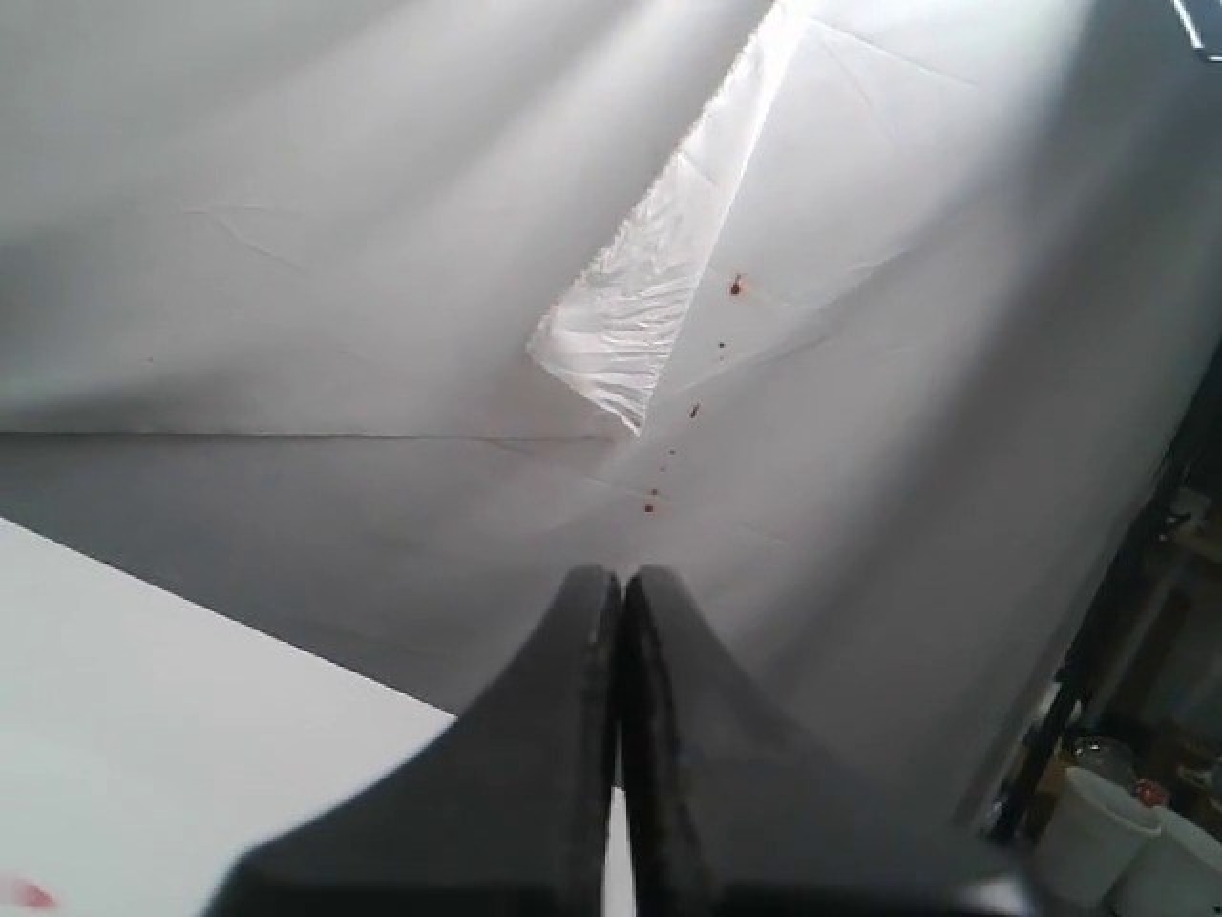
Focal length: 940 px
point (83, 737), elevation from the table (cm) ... 0.0
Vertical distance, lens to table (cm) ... 37.1
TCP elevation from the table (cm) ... 32.1
